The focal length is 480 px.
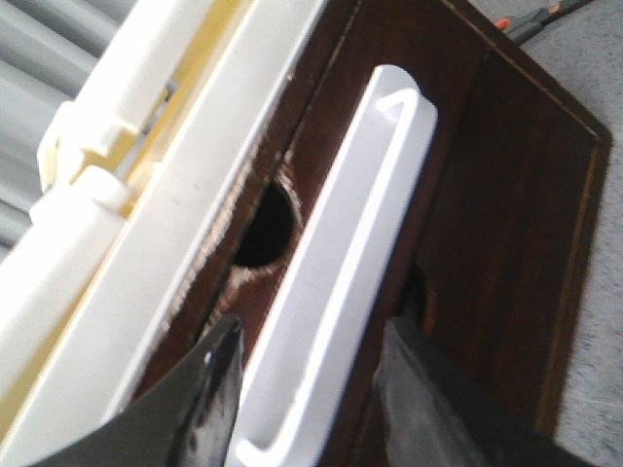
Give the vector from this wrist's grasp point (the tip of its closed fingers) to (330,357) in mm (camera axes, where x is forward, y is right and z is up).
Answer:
(56, 7, -18)

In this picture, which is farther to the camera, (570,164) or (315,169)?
(570,164)

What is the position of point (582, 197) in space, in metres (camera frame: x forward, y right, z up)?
(0.296, 0.165, 0.010)

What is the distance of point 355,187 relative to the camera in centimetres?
21.1

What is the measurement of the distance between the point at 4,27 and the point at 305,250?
66.2 cm

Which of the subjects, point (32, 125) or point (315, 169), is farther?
point (32, 125)

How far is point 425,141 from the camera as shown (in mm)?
203

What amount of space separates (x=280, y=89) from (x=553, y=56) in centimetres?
31.3

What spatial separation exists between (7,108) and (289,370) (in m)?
0.618

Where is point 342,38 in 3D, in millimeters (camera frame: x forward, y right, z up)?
(231, 14, 84)

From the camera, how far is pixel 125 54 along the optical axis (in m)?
0.200

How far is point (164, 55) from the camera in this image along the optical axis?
202 millimetres

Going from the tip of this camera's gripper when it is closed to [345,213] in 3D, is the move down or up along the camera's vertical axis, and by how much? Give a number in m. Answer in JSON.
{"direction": "up", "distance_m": 0.033}

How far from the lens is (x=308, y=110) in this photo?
0.218m

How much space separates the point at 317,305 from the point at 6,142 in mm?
620

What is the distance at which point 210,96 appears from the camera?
8.18 inches

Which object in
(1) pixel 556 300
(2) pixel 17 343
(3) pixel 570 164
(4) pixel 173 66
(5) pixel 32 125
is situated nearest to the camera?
(2) pixel 17 343

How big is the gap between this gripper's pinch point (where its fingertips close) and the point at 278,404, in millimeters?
83

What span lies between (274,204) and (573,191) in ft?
0.636

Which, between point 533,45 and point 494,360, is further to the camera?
point 533,45

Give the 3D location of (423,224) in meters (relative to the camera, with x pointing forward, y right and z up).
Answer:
(0.235, 0.055, -0.005)

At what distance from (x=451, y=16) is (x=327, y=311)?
0.177m

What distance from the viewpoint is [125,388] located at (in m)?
0.181

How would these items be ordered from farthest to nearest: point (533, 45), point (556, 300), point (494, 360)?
point (533, 45) > point (556, 300) > point (494, 360)

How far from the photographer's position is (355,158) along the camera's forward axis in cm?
21.2

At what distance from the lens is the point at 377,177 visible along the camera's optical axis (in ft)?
0.708

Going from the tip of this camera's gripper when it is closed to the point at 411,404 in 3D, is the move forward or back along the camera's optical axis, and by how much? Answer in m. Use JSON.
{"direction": "back", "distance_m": 0.029}
